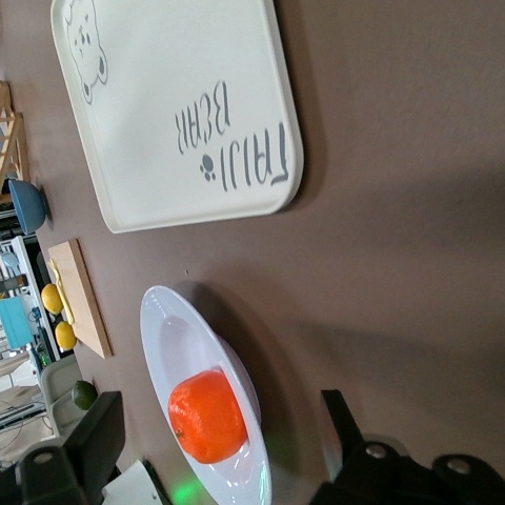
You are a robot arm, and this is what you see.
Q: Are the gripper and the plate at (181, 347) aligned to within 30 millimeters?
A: No.
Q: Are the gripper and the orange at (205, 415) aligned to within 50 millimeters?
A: No.
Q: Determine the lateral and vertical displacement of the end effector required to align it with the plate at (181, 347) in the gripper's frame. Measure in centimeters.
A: 5.5 centimeters to the left, then 6.2 centimeters down.
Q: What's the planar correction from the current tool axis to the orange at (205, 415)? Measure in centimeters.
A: 2.2 centimeters to the left, then 8.5 centimeters down.
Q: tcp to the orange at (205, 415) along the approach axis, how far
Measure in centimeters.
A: 14.9 centimeters.
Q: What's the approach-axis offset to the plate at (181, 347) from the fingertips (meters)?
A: 0.240 meters.
